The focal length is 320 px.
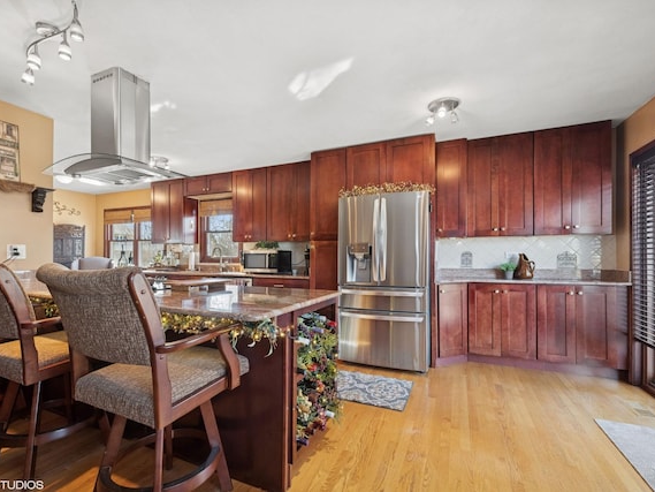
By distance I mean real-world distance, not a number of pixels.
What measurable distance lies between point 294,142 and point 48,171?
7.34ft

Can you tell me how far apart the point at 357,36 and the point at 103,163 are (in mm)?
1702

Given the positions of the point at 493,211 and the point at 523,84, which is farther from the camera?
the point at 493,211

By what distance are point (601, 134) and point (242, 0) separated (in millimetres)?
3393

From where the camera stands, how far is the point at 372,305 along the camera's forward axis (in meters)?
3.29

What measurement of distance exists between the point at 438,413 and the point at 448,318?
118 cm

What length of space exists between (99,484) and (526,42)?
304 centimetres

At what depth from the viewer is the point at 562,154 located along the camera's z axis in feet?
10.6

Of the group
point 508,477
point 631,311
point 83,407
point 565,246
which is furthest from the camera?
point 565,246

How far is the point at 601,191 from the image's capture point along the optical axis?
10.2ft

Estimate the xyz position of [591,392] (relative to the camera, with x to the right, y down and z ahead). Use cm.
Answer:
(217, 120, 269)

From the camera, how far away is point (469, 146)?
3565 mm

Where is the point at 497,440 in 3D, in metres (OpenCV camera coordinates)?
(1.03, 1.18, 1.97)

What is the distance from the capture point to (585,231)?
3.16 m

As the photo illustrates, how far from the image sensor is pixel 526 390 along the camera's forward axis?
273 centimetres

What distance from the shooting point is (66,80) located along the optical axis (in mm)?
2225

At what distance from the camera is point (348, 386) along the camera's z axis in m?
2.78

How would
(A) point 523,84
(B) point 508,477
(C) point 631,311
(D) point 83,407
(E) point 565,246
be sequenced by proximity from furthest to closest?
(E) point 565,246 → (C) point 631,311 → (A) point 523,84 → (D) point 83,407 → (B) point 508,477

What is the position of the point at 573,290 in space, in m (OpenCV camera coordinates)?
(2.30, 0.42, 3.05)

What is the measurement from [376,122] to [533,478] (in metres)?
2.82

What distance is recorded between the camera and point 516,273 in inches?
140

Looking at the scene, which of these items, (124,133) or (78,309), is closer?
(78,309)

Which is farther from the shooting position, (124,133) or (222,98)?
(222,98)
